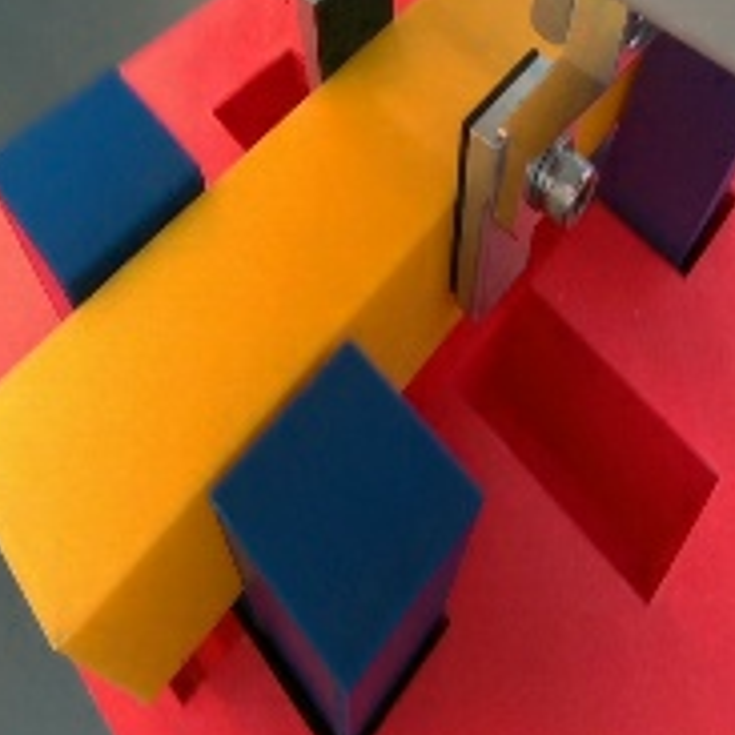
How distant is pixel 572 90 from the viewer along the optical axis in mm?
108

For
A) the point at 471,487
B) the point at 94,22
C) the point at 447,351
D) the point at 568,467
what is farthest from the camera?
the point at 94,22

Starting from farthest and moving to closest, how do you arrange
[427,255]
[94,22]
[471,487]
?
[94,22] > [427,255] > [471,487]

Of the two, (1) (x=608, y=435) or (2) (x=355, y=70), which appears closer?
(2) (x=355, y=70)

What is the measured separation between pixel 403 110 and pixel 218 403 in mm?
59

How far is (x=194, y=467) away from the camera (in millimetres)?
98

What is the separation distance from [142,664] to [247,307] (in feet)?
0.16

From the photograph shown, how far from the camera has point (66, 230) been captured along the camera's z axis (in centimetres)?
11.4

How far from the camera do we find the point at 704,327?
0.17 m

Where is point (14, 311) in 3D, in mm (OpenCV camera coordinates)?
(-96, -12, 171)

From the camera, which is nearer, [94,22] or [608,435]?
[608,435]

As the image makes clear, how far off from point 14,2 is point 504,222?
0.29m

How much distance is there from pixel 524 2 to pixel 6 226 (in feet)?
0.49

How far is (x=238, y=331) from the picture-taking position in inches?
4.20

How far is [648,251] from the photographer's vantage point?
181 mm

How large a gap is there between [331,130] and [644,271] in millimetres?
103

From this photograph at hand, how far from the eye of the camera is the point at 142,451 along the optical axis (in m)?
0.10

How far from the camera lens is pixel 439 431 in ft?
0.52

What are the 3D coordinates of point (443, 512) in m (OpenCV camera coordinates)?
(0.012, 0.016, 0.095)

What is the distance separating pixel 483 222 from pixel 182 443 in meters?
0.06

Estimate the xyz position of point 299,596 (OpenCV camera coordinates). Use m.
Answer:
(-0.010, 0.025, 0.091)

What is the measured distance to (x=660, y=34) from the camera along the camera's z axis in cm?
14.9
